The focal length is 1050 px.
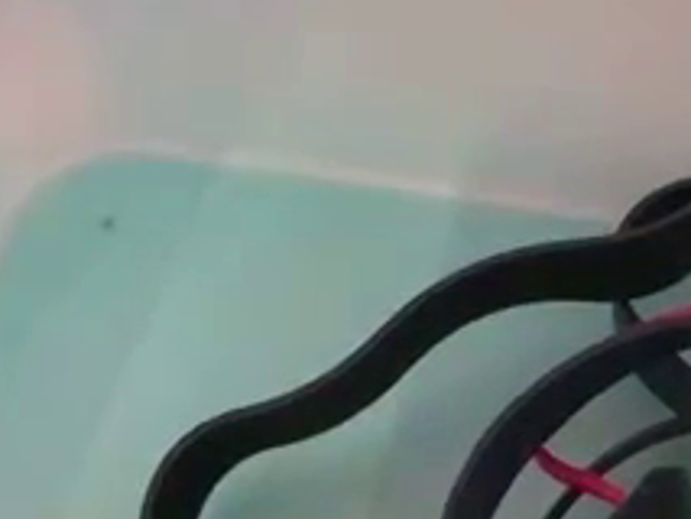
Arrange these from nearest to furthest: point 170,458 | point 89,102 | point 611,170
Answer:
point 170,458, point 611,170, point 89,102

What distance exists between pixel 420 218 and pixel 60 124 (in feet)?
0.23

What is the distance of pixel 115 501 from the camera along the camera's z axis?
17.3cm

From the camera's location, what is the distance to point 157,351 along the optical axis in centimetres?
18.8

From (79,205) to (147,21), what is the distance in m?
0.04

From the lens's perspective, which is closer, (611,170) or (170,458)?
(170,458)

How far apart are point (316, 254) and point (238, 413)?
41 mm

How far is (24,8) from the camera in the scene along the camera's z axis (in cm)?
19.1

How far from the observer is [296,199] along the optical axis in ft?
0.66

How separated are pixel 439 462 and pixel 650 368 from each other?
0.120 feet

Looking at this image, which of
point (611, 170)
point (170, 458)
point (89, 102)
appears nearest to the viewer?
point (170, 458)

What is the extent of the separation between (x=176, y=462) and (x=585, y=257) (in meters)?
0.07

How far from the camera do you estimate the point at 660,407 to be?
162 mm

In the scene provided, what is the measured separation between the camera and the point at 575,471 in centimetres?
15.3

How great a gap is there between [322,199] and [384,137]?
0.054 ft

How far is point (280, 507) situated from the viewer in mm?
166

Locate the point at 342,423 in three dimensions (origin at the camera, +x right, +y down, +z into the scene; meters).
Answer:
(0.000, 0.026, 0.170)

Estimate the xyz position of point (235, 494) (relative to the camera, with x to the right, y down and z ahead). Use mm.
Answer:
(-16, 36, 169)

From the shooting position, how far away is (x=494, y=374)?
0.17 m

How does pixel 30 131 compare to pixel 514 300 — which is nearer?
pixel 514 300

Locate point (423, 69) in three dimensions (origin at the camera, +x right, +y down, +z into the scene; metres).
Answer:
(0.013, -0.031, 0.178)

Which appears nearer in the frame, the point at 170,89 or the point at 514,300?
the point at 514,300

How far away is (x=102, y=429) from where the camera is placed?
0.593 ft
